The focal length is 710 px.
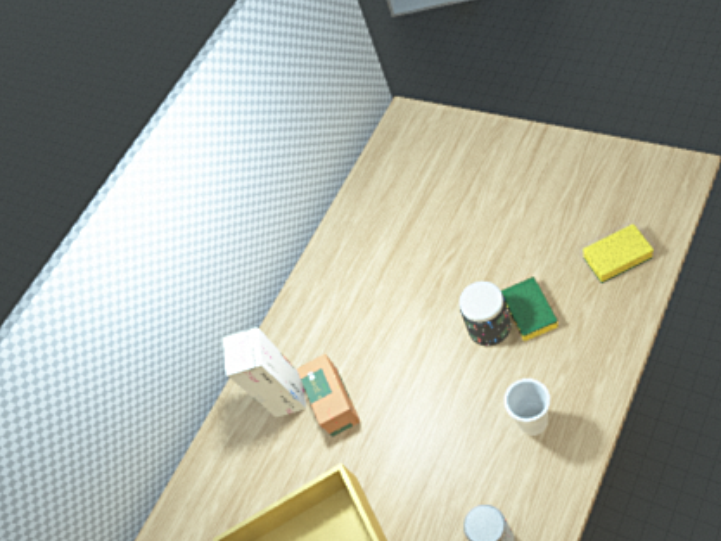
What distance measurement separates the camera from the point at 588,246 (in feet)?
4.37

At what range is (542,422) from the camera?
1.15m

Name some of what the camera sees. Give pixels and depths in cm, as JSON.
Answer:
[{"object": "cup", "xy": [528, 405], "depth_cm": 121.1}, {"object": "sponge", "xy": [618, 253], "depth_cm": 130.4}, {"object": "jar", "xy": [484, 313], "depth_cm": 123.0}]

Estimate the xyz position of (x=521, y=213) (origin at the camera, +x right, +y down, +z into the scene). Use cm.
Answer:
(33.3, -11.4, 145.5)

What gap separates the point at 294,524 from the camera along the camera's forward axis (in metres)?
1.24

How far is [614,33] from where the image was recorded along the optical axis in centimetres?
246.4

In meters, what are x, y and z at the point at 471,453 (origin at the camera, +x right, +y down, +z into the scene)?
(0.197, 0.326, 1.217)

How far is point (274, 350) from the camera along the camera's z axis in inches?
50.64

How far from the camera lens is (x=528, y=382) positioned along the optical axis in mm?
1149

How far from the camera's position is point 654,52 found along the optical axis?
7.768 ft

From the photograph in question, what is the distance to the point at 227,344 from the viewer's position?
1238mm
